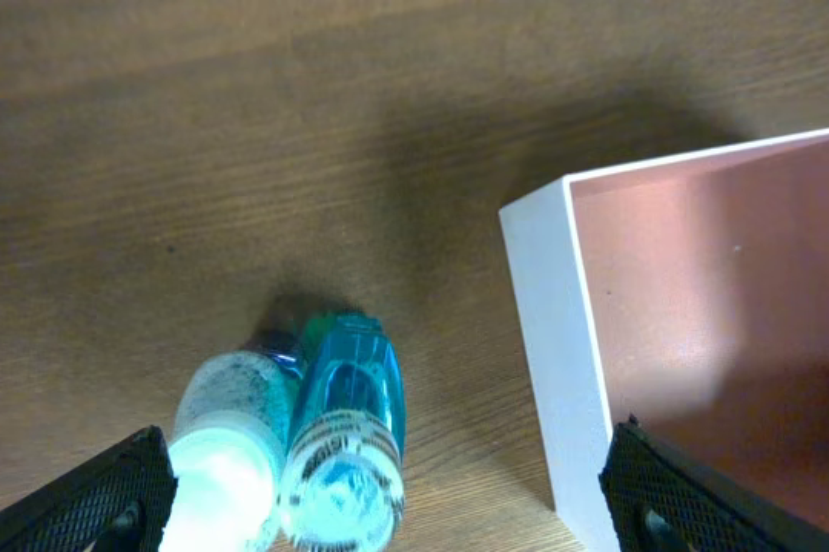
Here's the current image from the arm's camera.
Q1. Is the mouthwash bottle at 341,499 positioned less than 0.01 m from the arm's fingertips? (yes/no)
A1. No

